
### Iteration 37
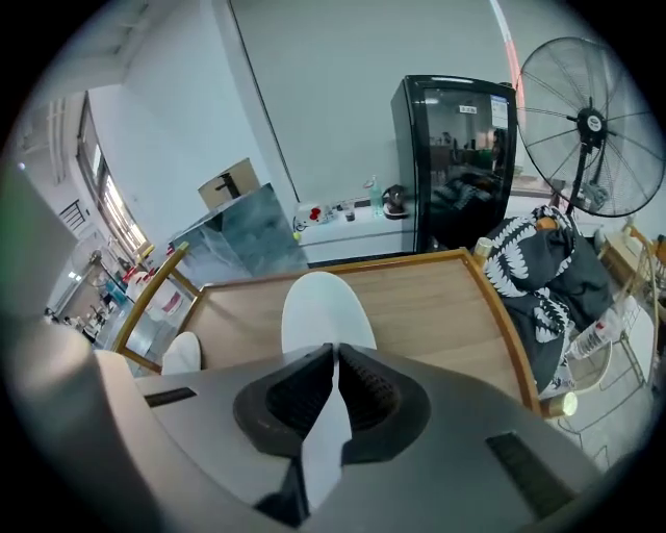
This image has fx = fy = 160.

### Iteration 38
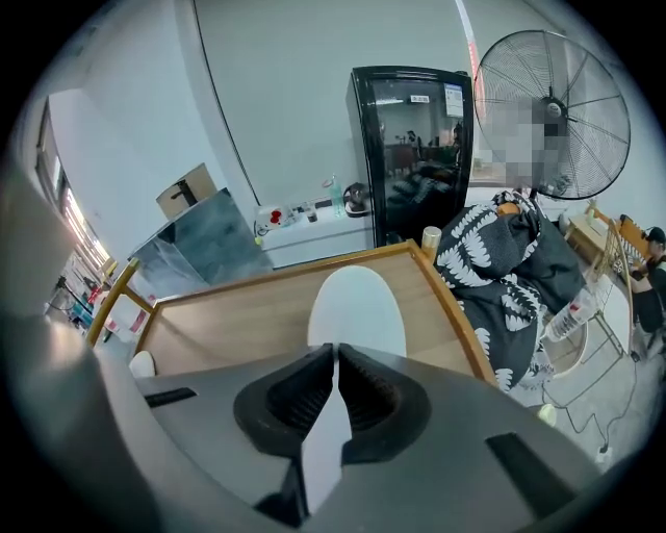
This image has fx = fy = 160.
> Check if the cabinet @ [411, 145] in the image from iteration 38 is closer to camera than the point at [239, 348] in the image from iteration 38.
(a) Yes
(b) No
(b) No
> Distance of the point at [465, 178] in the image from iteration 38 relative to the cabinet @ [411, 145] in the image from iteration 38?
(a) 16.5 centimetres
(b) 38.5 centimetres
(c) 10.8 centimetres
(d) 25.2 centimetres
(d) 25.2 centimetres
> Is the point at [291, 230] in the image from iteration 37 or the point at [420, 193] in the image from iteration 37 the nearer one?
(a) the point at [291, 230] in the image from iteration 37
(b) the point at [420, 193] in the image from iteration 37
(b) the point at [420, 193] in the image from iteration 37
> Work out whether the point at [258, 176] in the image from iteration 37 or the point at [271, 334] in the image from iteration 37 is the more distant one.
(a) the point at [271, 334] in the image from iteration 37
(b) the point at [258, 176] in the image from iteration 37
(b) the point at [258, 176] in the image from iteration 37
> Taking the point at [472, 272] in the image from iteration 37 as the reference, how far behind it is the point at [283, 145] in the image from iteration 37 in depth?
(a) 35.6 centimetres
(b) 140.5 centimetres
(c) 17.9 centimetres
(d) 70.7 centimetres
(d) 70.7 centimetres
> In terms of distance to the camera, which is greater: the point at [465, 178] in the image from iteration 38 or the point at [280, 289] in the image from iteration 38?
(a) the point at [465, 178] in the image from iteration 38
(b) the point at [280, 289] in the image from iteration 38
(a) the point at [465, 178] in the image from iteration 38
